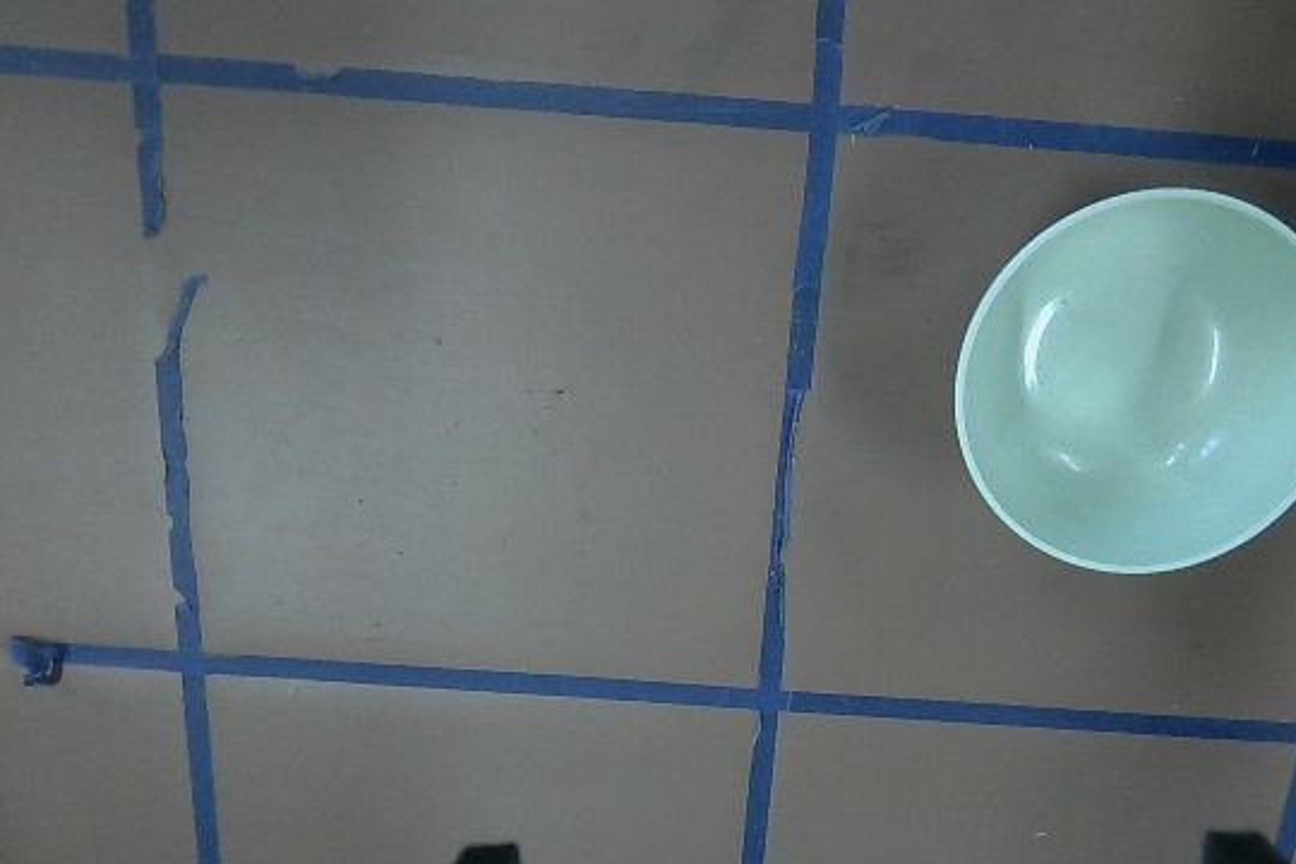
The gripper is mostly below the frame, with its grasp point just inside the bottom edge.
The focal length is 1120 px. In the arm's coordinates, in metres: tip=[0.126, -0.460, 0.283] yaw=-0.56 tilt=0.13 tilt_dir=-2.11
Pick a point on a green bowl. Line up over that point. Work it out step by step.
Green bowl: at (1155, 375)
Going straight down, the gripper lands at: (800, 428)
Gap right in the image ≈ 0.138 m
Gap up in the image ≈ 0.019 m
Image right, in the arm's axes = (cos(yaw), sin(yaw)) = (cos(-0.56), sin(-0.56)) = (0.847, -0.531)
Image up, in the arm's axes = (-sin(yaw), cos(yaw)) = (0.531, 0.847)
Move = gap right * image right + gap up * image up = 0.138 * (0.847, -0.531) + 0.019 * (0.531, 0.847) = (0.127, -0.057) m
Target = tip + move = (0.126, -0.460) + (0.127, -0.057) = (0.253, -0.517) m
Length of the move = sqrt(0.127^2 + (-0.057)^2) = 0.139 m
Lined up before moving (within 0.02 m)? 0.139 >= 0.02, so no
